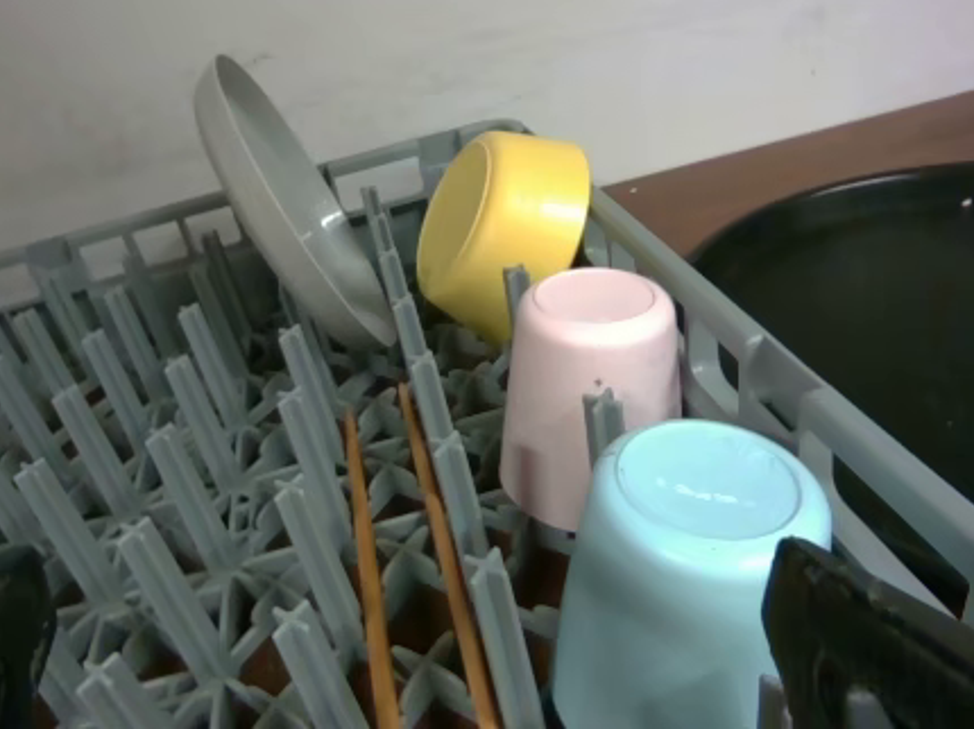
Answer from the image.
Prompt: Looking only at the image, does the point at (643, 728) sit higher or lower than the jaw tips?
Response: lower

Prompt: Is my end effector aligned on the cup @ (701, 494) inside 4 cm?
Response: no

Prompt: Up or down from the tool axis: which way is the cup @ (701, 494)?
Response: down

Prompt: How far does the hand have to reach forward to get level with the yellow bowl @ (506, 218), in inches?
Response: roughly 10.6 in

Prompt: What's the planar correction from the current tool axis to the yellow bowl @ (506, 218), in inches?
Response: 1.8 in to the right / 1.5 in down

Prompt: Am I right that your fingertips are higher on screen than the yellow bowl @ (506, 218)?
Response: no

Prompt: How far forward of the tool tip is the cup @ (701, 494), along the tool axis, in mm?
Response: roughly 73 mm

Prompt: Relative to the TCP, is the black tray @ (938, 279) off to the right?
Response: yes

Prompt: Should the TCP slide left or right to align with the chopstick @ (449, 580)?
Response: right

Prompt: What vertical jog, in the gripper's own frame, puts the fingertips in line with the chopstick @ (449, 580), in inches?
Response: 5.6 in down

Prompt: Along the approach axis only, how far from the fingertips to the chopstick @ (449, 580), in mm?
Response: roughly 139 mm

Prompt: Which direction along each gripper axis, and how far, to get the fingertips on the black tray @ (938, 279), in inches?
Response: 11.5 in to the right / 3.3 in down / 12.0 in forward

